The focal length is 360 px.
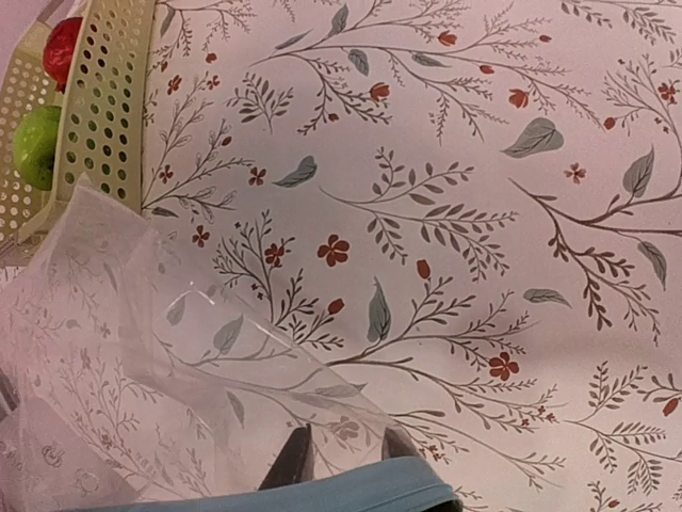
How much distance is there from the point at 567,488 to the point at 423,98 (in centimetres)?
22.4

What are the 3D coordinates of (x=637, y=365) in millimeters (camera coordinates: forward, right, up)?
(133, 147, -55)

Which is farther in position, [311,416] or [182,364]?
[182,364]

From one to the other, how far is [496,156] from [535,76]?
2.17 inches

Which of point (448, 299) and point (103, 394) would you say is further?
point (103, 394)

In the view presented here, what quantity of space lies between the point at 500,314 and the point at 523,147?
84mm

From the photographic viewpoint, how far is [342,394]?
0.183 meters

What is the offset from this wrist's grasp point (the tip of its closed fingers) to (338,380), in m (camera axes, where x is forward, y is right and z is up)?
(0.091, -0.004, -0.014)

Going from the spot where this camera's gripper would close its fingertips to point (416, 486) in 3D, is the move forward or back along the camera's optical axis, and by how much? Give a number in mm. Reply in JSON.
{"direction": "back", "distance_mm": 31}

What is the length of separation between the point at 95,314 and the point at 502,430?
0.297 metres

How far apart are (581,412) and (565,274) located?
0.229 ft

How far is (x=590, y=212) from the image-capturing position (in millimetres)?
149

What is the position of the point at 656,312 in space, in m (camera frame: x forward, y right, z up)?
(0.132, 0.156, -0.029)

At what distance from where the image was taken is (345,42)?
0.202 metres

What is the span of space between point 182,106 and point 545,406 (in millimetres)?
305

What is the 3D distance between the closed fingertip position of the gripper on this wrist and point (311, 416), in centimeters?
10.3

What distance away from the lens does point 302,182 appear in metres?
0.202

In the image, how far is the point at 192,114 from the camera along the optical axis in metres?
0.238

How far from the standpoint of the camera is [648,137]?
5.46 inches

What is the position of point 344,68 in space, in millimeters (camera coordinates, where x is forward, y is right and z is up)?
(200, 1, 112)

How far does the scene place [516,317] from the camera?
0.519ft

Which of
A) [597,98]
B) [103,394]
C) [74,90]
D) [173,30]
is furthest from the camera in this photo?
[173,30]

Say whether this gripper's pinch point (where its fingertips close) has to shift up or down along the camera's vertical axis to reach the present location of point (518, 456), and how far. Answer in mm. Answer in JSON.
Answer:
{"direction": "down", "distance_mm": 49}

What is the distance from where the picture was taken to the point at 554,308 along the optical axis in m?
0.152

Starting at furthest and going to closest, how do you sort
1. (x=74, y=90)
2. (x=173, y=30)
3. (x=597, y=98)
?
(x=173, y=30)
(x=74, y=90)
(x=597, y=98)

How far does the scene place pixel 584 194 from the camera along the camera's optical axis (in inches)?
5.94
